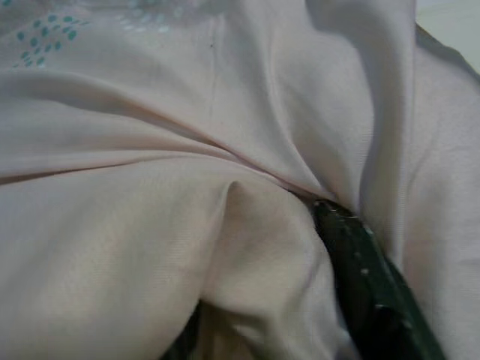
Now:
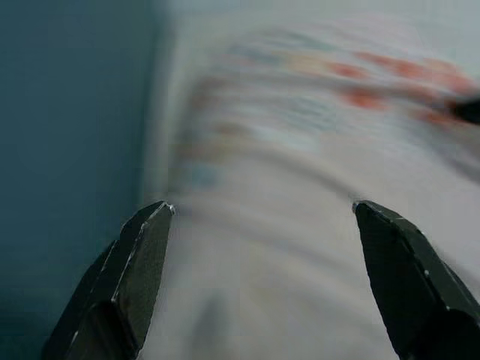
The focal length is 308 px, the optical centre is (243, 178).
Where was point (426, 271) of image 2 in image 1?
on the gripper
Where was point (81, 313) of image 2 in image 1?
on the gripper
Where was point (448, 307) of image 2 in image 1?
on the gripper
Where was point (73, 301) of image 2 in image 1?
on the gripper
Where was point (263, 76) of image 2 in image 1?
out of view
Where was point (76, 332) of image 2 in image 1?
on the gripper
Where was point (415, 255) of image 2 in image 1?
on the gripper
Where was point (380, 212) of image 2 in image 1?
on the gripper
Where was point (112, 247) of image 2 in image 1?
on the gripper
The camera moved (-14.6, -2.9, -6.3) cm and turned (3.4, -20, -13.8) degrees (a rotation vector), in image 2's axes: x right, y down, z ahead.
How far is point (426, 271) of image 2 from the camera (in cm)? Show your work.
Same point in image 1: it moves with the camera, so can't triangulate
Estimated depth ≈ 7.2 cm
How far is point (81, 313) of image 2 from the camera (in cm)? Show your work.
Same point in image 1: it moves with the camera, so can't triangulate
Estimated depth ≈ 6.4 cm
